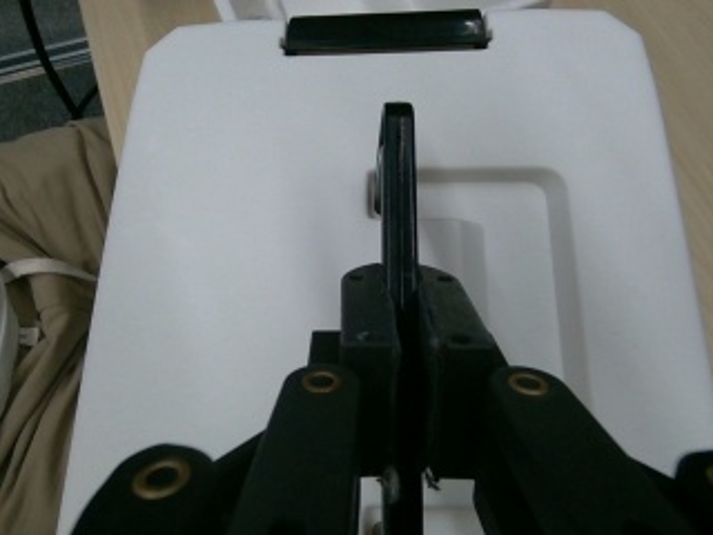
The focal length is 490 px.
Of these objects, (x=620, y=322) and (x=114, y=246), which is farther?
(x=114, y=246)

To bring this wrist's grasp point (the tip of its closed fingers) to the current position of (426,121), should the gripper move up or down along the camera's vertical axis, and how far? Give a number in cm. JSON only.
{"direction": "up", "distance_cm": 5.4}

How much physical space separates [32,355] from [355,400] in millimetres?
423

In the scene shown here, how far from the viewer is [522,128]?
14.5cm

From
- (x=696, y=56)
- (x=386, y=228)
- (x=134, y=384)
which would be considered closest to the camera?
(x=386, y=228)

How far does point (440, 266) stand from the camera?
13.6 cm

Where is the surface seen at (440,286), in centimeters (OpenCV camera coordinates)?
(1.6, 0.4, 9.5)

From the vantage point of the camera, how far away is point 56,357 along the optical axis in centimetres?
39.0

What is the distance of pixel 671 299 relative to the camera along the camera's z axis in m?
0.12

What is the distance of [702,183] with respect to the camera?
0.37 meters

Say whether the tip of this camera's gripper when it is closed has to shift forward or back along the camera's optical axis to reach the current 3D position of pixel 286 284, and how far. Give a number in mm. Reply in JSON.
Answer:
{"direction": "forward", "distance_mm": 21}

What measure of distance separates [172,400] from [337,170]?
3.12 inches

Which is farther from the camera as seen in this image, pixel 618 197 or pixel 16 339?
pixel 16 339

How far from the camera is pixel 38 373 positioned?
38.0cm

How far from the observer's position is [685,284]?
12.2cm

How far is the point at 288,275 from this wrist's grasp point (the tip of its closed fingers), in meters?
0.03

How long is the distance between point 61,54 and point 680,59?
1.33m

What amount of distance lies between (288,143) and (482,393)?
0.344ft

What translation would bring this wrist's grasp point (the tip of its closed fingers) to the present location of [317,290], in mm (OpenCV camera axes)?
(-17, -2, 20)

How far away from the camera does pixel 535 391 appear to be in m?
0.07

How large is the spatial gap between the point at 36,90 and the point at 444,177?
4.535 ft

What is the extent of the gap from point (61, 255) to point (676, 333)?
0.47m

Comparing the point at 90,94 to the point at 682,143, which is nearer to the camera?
the point at 682,143

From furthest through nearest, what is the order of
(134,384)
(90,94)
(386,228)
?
(90,94), (134,384), (386,228)

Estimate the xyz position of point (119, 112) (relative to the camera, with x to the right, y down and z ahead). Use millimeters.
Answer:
(-190, -124, 381)

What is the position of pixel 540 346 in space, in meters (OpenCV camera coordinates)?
(0.047, 0.020, 0.125)

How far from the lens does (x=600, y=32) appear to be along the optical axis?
15.6cm
